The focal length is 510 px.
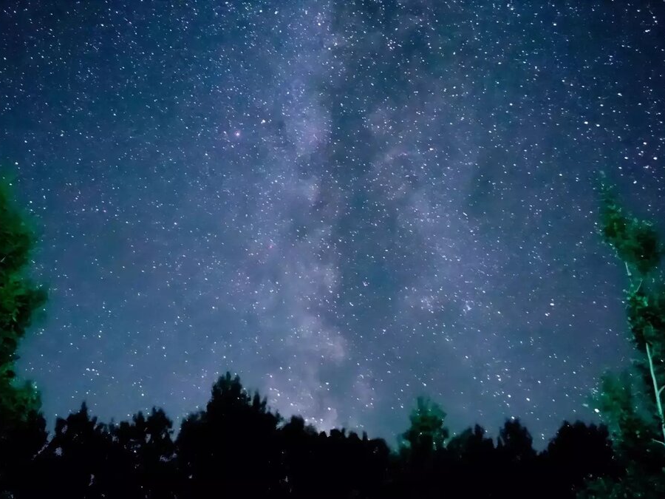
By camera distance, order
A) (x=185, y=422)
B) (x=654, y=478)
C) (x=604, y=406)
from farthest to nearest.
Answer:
(x=185, y=422)
(x=604, y=406)
(x=654, y=478)

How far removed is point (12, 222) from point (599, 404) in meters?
14.6

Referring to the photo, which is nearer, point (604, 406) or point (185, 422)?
point (604, 406)

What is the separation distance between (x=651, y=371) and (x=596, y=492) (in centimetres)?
278

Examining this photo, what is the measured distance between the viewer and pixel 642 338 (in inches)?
440

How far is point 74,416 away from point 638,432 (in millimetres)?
23311

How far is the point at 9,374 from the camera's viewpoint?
1238 centimetres

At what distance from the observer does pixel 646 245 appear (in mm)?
12131

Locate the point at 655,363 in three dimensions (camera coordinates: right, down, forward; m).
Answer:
(6.77, 2.39, 10.91)

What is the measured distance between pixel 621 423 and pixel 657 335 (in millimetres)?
1965

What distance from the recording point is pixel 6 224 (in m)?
12.7

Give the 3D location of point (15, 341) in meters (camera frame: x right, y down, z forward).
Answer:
(-8.04, 2.32, 12.59)

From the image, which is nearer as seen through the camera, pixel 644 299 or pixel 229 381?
pixel 644 299

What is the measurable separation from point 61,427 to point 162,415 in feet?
14.8

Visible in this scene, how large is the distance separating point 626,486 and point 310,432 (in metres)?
17.2

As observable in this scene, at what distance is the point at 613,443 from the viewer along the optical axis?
10445mm

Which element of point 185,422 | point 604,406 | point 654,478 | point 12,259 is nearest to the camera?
point 654,478

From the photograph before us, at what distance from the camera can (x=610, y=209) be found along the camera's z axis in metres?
12.6

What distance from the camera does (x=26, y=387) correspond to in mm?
12665

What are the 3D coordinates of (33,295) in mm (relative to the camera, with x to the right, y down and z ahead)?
(-7890, 1207, 13099)

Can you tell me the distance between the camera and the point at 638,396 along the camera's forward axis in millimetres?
10615

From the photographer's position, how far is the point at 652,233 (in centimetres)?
1221

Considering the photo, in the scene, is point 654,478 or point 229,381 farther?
point 229,381
